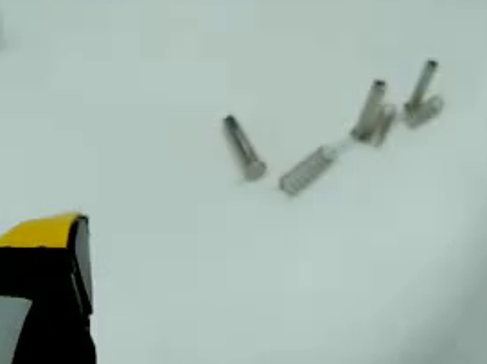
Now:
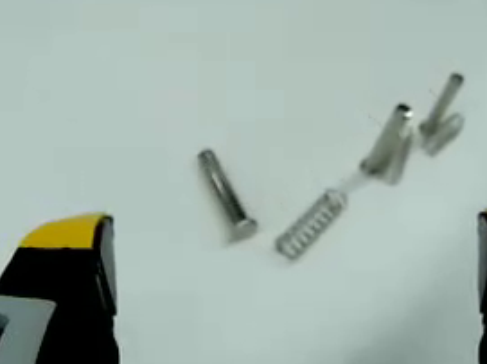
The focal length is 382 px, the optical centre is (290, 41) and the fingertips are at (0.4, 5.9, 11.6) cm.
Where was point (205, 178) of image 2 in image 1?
[228, 134]
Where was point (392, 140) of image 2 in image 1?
[375, 113]
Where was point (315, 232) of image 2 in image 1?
[311, 176]
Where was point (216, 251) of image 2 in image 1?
[233, 188]
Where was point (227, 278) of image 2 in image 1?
[240, 210]
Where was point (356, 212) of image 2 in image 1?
[344, 165]
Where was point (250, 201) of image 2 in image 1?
[261, 152]
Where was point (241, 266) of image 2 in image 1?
[252, 200]
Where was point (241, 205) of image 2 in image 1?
[255, 153]
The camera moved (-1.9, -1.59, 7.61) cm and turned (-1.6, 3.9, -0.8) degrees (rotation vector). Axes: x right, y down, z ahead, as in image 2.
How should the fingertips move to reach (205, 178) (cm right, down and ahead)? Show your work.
Match in image 1: (228, 134)
Lens distortion: too large to triangulate
Depth ≈ 21.3 cm
Right of the camera ≈ -5.0 cm
Down from the camera ≈ 8.2 cm
From the fingertips = (right, down, depth) - fingertips = (-5.0, 8.2, 21.3) - (0.4, 5.9, 11.6) = (-5.4, 2.3, 9.7) cm
Is that point where the fingertips would close? no
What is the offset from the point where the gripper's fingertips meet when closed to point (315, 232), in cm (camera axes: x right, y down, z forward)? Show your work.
Match in image 1: (311, 176)
Lens distortion: too large to triangulate
Depth ≈ 19.8 cm
Right of the camera ≈ 1.4 cm
Down from the camera ≈ 10.9 cm
From the fingertips = (right, down, depth) - fingertips = (1.4, 10.9, 19.8) - (0.4, 5.9, 11.6) = (1.0, 5.0, 8.2) cm
Is that point where the fingertips would close? no
